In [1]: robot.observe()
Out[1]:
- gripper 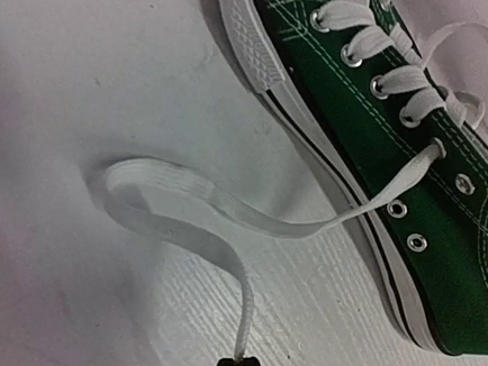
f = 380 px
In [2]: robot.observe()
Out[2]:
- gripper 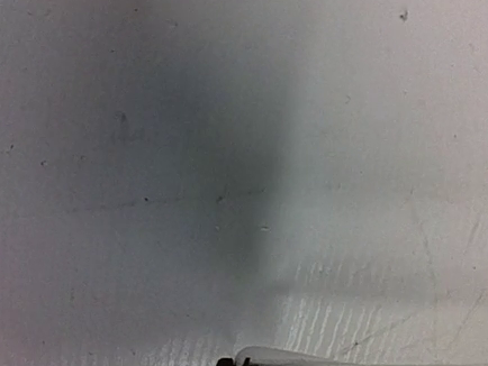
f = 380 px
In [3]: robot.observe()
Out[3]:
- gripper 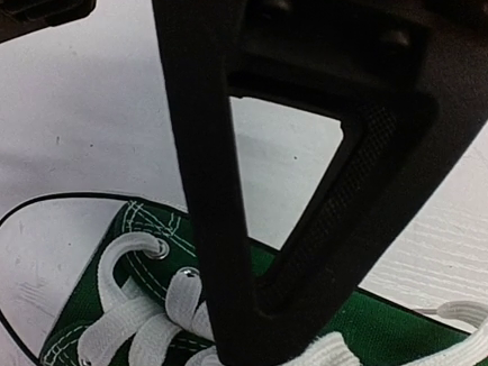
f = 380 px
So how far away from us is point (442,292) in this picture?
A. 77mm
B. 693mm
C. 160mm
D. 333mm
C
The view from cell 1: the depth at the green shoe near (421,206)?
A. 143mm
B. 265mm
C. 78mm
A
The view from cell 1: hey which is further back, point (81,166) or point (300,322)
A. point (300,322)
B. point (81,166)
A
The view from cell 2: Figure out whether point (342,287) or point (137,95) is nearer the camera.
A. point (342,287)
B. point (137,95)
B
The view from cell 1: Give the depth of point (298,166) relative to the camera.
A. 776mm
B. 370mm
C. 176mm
C
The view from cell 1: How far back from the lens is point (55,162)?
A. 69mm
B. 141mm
B
